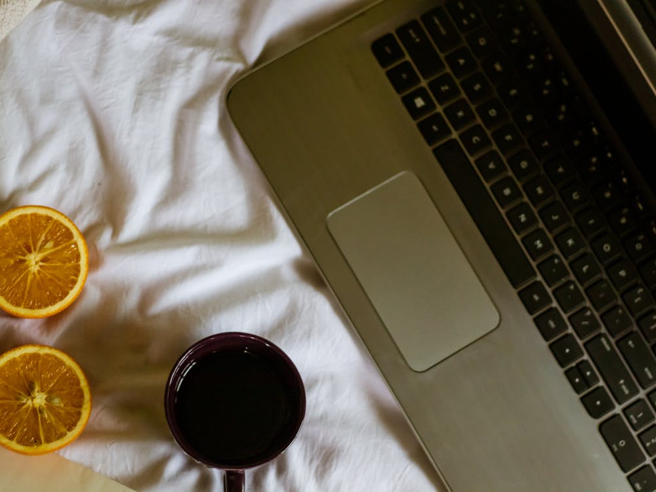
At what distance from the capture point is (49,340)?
58 cm

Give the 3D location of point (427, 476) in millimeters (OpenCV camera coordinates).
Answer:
(87, 201, 600)

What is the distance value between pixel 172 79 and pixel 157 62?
21 millimetres

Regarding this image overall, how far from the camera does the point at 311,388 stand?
0.60 metres

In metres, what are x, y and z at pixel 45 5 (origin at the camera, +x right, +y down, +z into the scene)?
(-0.25, -0.21, 0.61)

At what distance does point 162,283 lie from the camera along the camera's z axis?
597 millimetres

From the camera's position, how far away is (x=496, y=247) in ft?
1.82

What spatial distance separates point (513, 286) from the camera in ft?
1.82

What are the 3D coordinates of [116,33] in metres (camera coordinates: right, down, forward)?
(-0.19, -0.19, 0.61)

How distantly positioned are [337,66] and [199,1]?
150 millimetres

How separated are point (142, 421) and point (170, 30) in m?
0.35

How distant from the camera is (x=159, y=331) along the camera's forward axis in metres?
0.59

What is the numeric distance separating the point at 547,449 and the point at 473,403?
0.23ft

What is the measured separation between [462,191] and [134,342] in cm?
31

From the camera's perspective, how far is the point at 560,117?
574mm

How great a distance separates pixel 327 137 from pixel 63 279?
0.25 meters

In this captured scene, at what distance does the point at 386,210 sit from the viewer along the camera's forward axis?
0.56 meters

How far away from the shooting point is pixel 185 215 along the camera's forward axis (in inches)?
23.8
